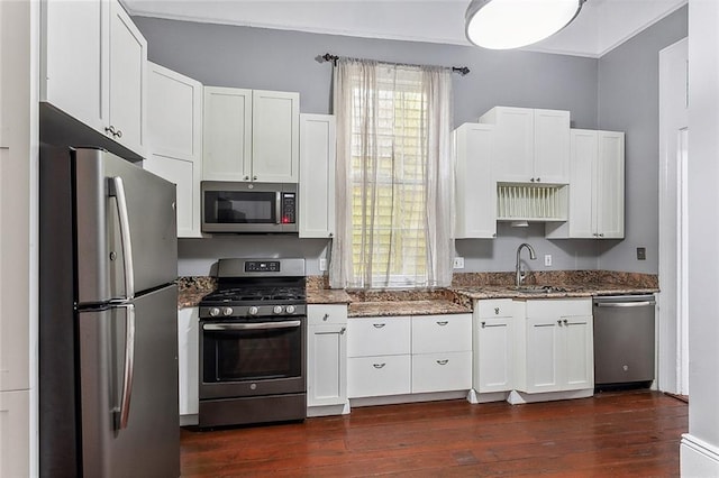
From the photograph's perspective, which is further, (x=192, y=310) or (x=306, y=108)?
(x=306, y=108)

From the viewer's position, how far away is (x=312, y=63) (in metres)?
3.46

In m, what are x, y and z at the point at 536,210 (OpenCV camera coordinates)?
(1.76, -0.28, 3.82)

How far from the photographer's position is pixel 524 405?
10.2ft

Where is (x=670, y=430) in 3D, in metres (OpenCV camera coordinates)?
(2.12, 1.31, 2.63)

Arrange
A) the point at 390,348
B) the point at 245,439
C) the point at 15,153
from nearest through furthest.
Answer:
the point at 15,153
the point at 245,439
the point at 390,348

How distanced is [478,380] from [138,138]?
2948 mm

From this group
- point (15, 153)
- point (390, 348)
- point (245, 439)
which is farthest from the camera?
point (390, 348)

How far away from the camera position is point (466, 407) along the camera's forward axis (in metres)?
3.03

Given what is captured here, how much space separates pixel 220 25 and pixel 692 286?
3.87 meters

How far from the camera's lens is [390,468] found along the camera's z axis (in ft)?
7.23

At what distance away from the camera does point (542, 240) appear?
3.92 m

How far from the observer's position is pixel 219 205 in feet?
9.77

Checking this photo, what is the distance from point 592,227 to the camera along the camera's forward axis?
366cm

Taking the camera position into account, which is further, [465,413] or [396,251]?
[396,251]

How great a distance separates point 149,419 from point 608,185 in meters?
4.06

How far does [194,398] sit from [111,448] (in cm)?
144

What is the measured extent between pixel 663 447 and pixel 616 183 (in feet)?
7.56

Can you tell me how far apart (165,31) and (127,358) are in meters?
3.03

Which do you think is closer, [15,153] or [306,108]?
[15,153]

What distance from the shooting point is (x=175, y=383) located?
1.98m

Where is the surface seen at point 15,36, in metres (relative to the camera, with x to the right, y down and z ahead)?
(-1.05, -0.62, 1.17)

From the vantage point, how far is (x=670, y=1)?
3275 mm
